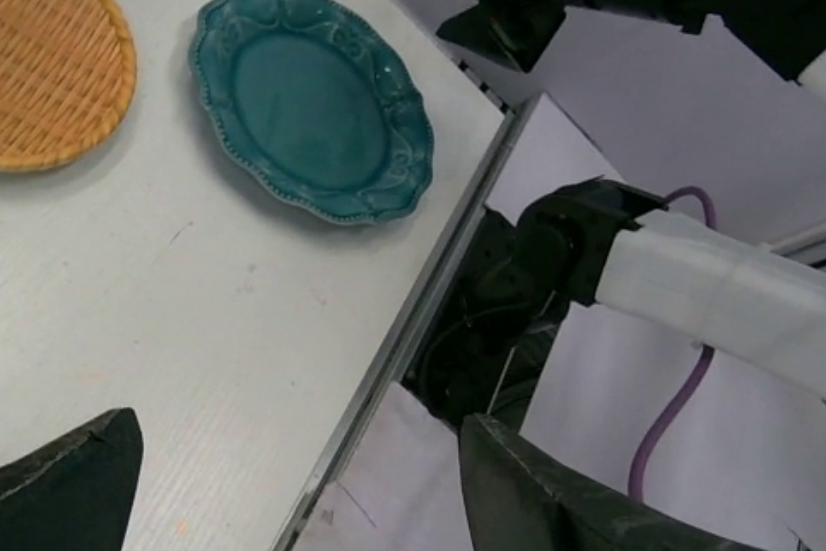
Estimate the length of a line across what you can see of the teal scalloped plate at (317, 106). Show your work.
True size ≈ 20.4 cm
Edges: (211, 2), (415, 205)
Size in the image = √((415 − 211)² + (205 − 2)²) = 288 px
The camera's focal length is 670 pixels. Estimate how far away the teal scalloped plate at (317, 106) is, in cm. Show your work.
Depth = focal length × true size ÷ size in the image = 670 × 20.4 ÷ 288 = 47.5 cm
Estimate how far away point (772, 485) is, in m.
0.70
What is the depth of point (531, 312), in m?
0.46
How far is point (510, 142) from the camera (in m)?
0.64
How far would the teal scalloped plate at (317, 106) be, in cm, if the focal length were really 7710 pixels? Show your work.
Depth = focal length × true size ÷ size in the image = 7710 × 20.4 ÷ 288 = 546.1 cm
